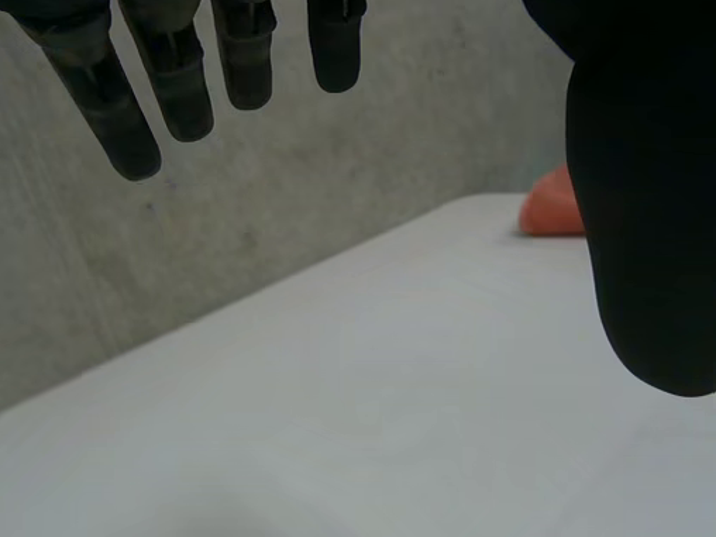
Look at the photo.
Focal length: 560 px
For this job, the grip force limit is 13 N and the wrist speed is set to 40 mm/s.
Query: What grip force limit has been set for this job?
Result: The grip force limit is 13 N.
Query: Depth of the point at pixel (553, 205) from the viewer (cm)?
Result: 65.4 centimetres
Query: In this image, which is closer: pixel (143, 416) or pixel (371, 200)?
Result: pixel (143, 416)
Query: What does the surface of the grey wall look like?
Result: Mottled, with faint dark spots
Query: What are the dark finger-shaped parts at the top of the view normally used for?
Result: Gripping and holding objects
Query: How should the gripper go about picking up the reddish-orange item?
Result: Approach it slowly and close the fingers gently, since it's unclear how soft or fragile it is.
